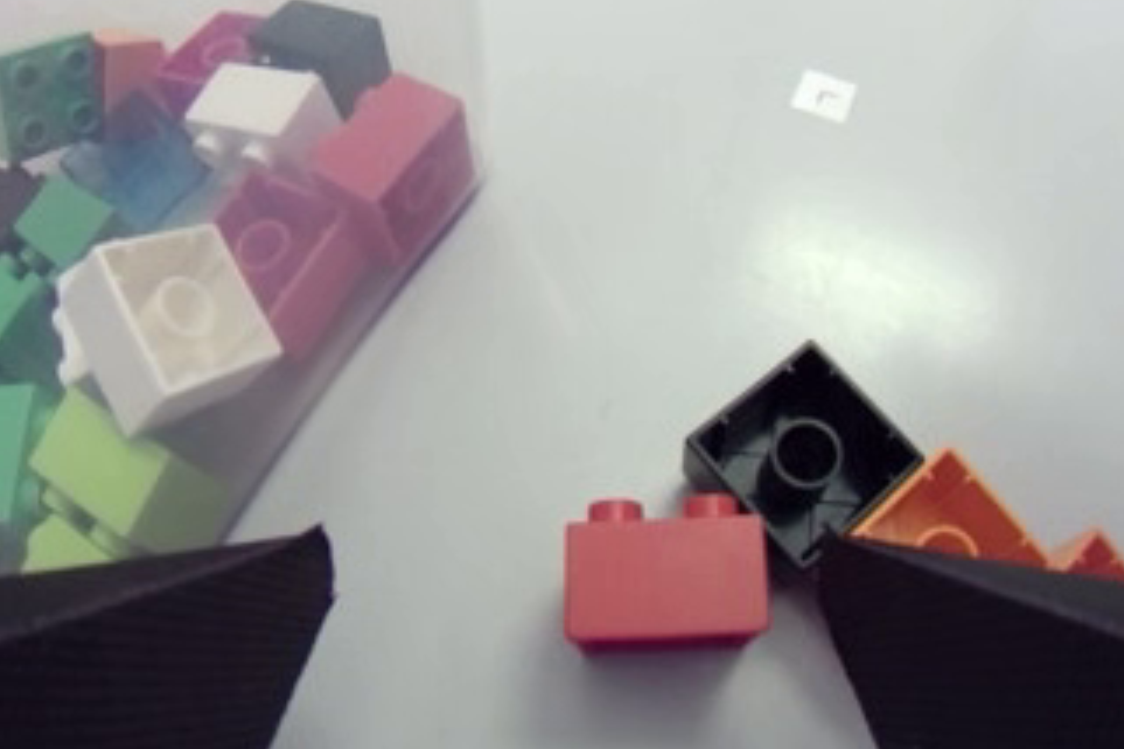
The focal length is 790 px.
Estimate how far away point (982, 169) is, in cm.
18.6
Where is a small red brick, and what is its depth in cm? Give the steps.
Pixel: (663, 572)
Opposite edges: (566, 576), (765, 566)
Apparent span = √((765 − 566)² + (576 − 566)²) = 199 px
Actual span ≈ 3.1 cm
Distance = focal length × actual span / apparent span = 790 × 3.1 / 199 = 12.3 cm
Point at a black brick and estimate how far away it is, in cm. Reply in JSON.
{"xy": [807, 442], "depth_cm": 13.7}
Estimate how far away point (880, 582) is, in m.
0.088
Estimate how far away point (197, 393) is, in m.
0.124
